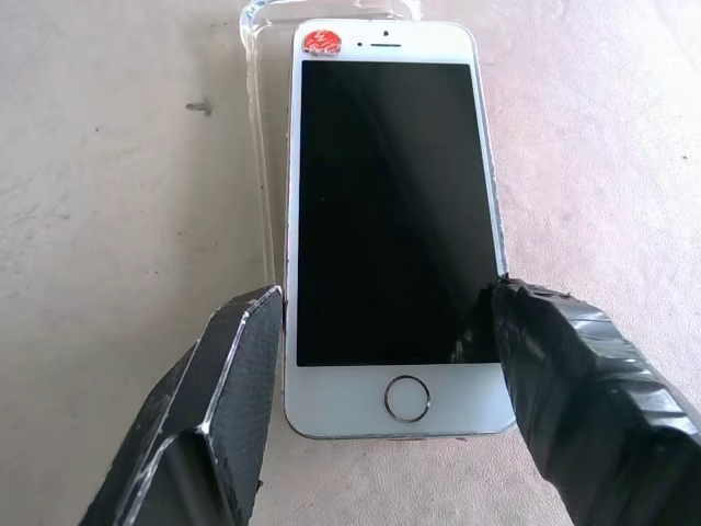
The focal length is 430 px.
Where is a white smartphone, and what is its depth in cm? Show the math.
Location: (395, 246)
Edge pixels: (287, 229), (500, 229)
Apparent size = 500 - 287 = 213 px
Actual size ~ 5.5 cm
Distance from the camera = focal length * actual size / apparent size = 430 * 5.5 / 213 = 11.1 cm
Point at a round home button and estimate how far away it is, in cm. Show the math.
Location: (408, 397)
Edge pixels: (407, 375), (407, 422)
Apparent size = 422 - 375 = 47 px
Actual size ~ 1.0 cm
Distance from the camera = focal length * actual size / apparent size = 430 * 1.0 / 47 = 9.1 cm
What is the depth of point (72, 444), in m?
0.101
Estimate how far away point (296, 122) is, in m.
0.119
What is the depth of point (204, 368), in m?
0.066
